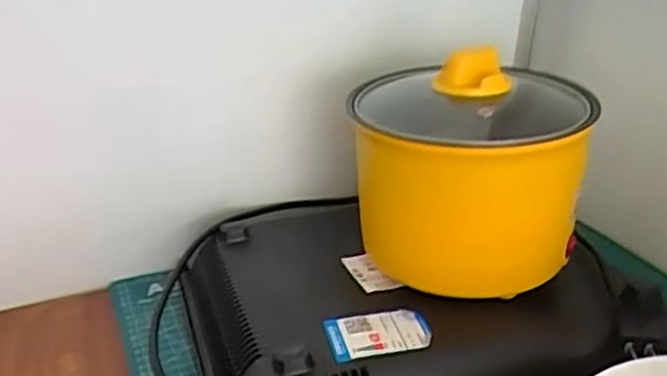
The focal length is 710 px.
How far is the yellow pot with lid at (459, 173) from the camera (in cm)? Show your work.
Endpoints: (347, 110), (602, 110)
Physical span: about 18.6 cm
Span in the image = 602 - 347 = 255 px
Depth = focal length * physical span / span in the image = 710 * 18.6 / 255 = 51.8 cm
